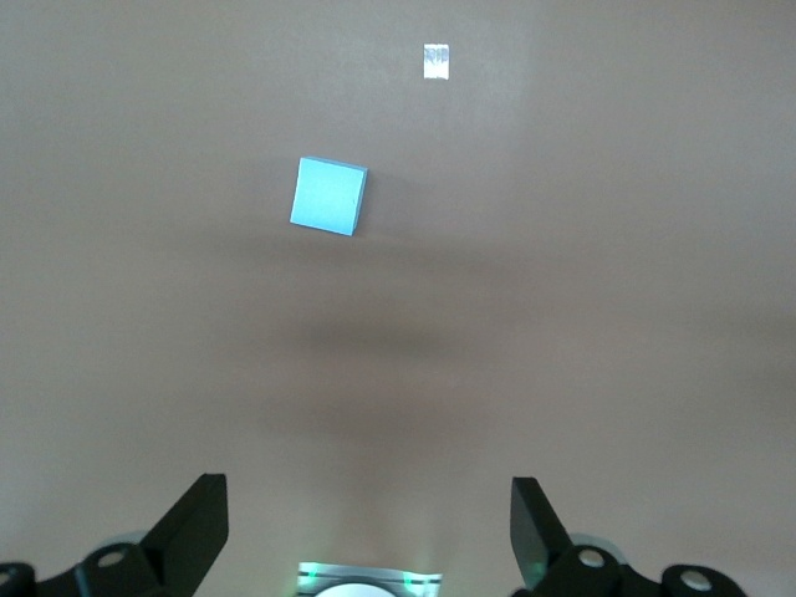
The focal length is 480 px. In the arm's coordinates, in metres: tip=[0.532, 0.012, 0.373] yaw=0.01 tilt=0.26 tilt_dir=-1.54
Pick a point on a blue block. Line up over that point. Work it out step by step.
Blue block: at (330, 187)
Where the gripper would land: (389, 242)
Offset right in the image ~ -0.052 m
Offset up in the image ~ 0.066 m
Image right, in the arm's axes = (cos(yaw), sin(yaw)) = (cos(0.01), sin(0.01)) = (1.000, 0.010)
Image up, in the arm's axes = (-sin(yaw), cos(yaw)) = (-0.010, 1.000)
Move = offset right * image right + offset up * image up = -0.052 * (1.000, 0.010) + 0.066 * (-0.010, 1.000) = (-0.053, 0.065) m
Goal = tip + move = (0.532, 0.012) + (-0.053, 0.065) = (0.479, 0.077) m
Length of the move = sqrt((-0.053)**2 + 0.065**2) = 0.084 m
Lined up to begin with (within 0.02 m)? 0.084 >= 0.02, so no
